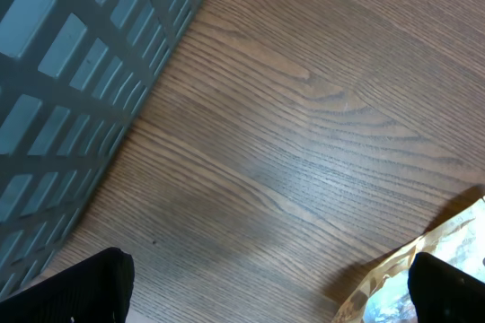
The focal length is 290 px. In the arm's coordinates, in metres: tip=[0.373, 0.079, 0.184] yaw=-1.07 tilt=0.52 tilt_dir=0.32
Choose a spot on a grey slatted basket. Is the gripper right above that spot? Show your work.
Grey slatted basket: pixel (74, 53)
Where the gripper would land: (247, 206)
Gap right in the image ≈ -0.084 m
Gap up in the image ≈ 0.084 m
Image right, in the arm's axes = (cos(yaw), sin(yaw)) = (cos(-1.07), sin(-1.07)) = (0.480, -0.877)
Image up, in the arm's axes = (-sin(yaw), cos(yaw)) = (0.877, 0.480)
Move = gap right · image right + gap up · image up = -0.084 · (0.480, -0.877) + 0.084 · (0.877, 0.480) = (0.033, 0.114) m
Goal = tip + move = (0.373, 0.079) + (0.033, 0.114) = (0.406, 0.193) m
Length of the move = √(0.033² + 0.114²) = 0.119 m
Lined up (within 0.02 m)? 0.119 ≥ 0.02, so no
